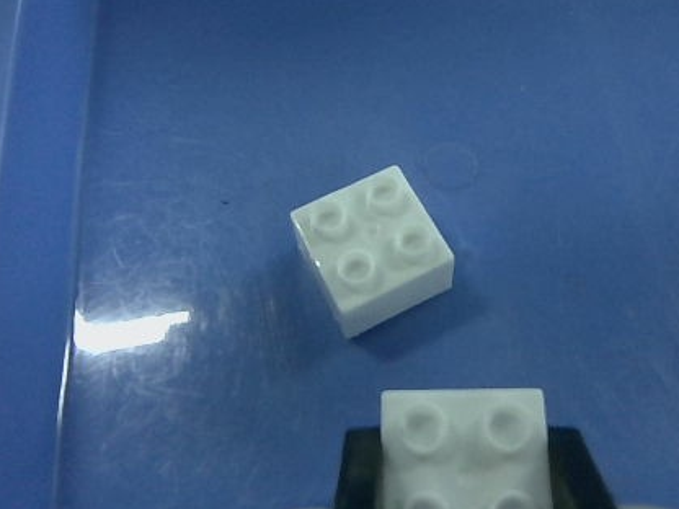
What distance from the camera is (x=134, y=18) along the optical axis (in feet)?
0.856

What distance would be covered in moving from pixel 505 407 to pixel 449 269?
2.09 inches

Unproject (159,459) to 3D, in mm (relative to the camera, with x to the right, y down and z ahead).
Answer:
(-44, 50, 194)

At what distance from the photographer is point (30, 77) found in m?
0.228

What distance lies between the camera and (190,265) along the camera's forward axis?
217mm

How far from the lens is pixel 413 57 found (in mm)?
243

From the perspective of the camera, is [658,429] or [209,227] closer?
[658,429]

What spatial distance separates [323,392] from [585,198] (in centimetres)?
9.3

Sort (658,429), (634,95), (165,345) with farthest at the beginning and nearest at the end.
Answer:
(634,95) > (165,345) > (658,429)

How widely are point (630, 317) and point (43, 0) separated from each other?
20.1 centimetres

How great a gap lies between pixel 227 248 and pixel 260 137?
0.038 meters

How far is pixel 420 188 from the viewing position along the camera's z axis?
22.2 cm

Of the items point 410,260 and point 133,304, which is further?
point 133,304

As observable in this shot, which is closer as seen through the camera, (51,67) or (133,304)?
(133,304)

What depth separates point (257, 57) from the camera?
0.816 feet

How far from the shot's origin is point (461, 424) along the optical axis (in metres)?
0.149

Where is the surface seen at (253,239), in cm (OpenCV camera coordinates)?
(-2.4, -0.5, 21.9)

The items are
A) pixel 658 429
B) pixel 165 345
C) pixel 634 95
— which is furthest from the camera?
pixel 634 95

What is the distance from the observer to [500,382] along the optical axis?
0.194 meters

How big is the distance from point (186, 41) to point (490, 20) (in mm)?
102

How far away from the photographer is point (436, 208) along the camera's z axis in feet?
0.717

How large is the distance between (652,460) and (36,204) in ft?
0.574

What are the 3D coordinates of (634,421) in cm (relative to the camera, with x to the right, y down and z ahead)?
(7.3, 4.2, 18.7)
